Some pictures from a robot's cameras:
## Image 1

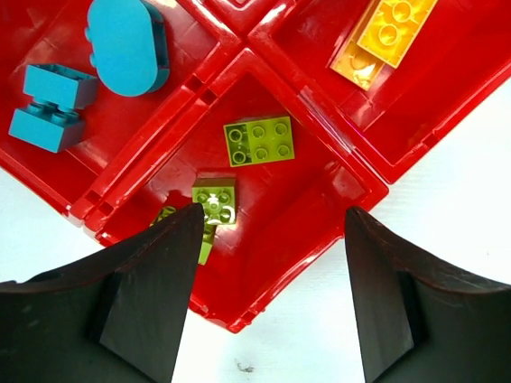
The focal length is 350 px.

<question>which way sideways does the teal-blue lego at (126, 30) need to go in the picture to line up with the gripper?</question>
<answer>right</answer>
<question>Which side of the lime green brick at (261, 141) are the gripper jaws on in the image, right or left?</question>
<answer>right</answer>
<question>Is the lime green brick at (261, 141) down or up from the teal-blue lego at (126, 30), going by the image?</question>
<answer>down</answer>
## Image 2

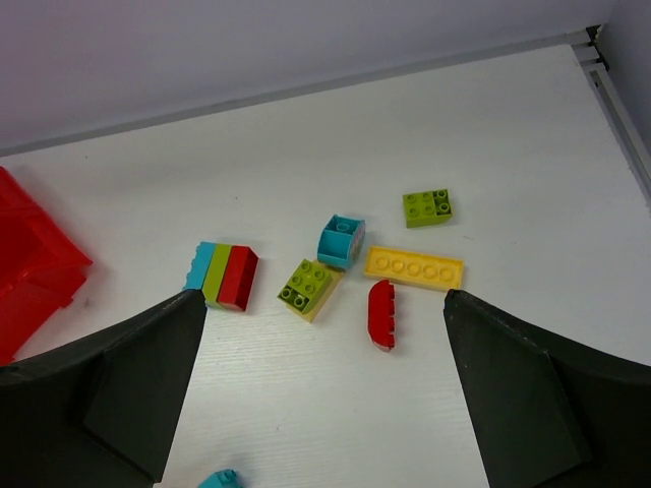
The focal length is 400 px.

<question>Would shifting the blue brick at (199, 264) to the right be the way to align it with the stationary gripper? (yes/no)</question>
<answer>yes</answer>
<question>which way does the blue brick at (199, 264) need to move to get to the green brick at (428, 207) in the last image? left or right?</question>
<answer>right</answer>
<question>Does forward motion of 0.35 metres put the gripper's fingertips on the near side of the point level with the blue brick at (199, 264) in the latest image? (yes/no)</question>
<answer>no</answer>
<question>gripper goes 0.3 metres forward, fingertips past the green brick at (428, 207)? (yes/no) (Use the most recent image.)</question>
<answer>yes</answer>
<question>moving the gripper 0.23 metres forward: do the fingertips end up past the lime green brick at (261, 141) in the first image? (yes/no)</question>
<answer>yes</answer>
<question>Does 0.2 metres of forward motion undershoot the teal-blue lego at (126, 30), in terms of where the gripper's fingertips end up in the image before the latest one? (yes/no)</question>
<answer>no</answer>
